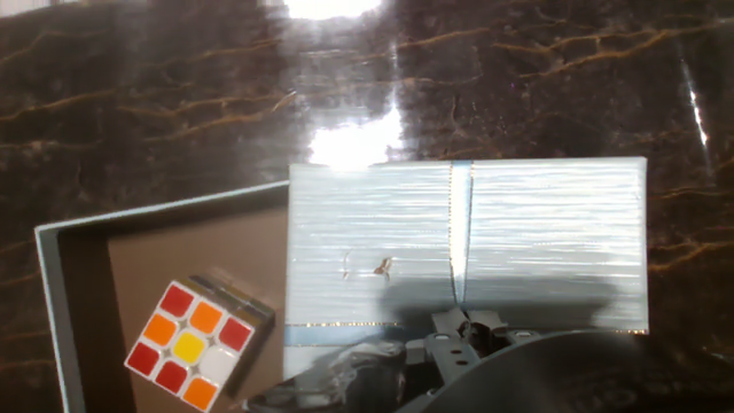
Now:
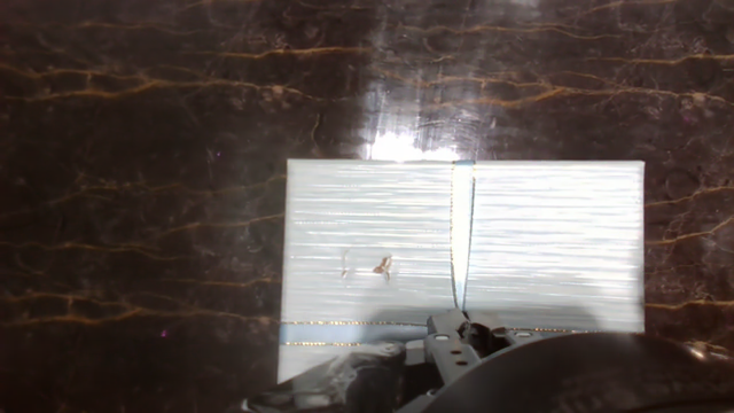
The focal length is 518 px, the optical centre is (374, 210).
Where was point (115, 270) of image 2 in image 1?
out of view
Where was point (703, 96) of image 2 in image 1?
[414, 80]
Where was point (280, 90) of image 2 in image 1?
[38, 145]
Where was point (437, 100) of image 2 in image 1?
[185, 126]
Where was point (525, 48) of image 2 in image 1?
[255, 65]
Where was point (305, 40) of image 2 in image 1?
[52, 94]
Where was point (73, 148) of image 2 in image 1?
out of view
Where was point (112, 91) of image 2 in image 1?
out of view
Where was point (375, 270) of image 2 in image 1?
moved
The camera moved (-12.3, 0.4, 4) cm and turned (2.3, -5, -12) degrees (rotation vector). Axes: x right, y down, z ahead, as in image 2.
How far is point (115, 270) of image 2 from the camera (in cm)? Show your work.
In image 1: out of view, so can't triangulate
Depth by eye ~ 33.2 cm
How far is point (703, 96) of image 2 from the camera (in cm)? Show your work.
In image 1: (414, 80)
Lens distortion: small
Corrected for the turn = (414, 80) rotated by (-2.3, 5, 12) degrees = (483, 116)
Shift in x = 483 - 703 = -220 px
Pixels from centre = 483 - 374 = 109 px
Depth = (focal length * move right - pixels from centre * move ahead) / shift = (518 * (-12.3) - 109 * 4) / (-220) = (-6371.4 - 436) / (-220) = -6807.4 / (-220) = 30.9 cm
